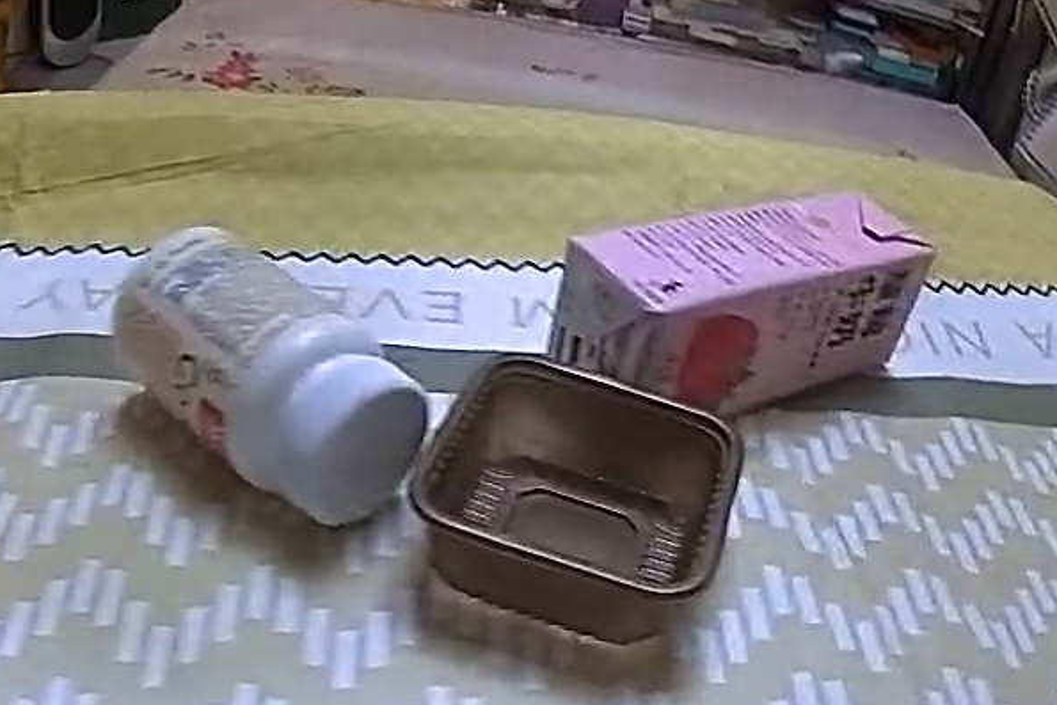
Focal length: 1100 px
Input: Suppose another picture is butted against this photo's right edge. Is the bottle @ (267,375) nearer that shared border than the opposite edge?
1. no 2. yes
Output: 1
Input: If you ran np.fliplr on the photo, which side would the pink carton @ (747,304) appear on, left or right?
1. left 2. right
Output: 1
